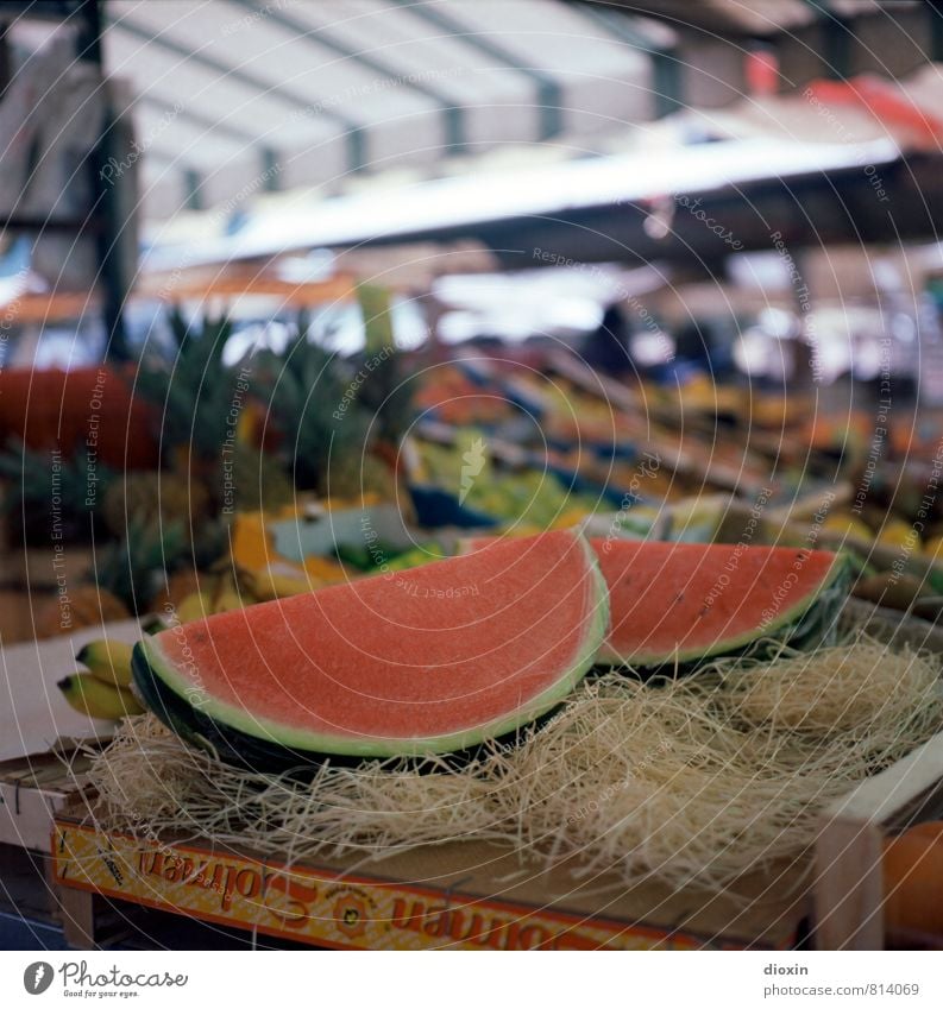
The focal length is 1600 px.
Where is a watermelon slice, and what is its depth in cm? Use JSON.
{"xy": [387, 660], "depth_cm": 113.2}
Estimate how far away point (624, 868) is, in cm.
94.6
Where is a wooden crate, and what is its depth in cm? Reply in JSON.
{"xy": [414, 897], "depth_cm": 96.0}
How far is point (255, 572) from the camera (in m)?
1.389
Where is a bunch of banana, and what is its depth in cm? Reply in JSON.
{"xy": [102, 681], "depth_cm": 118.0}
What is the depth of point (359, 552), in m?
1.497
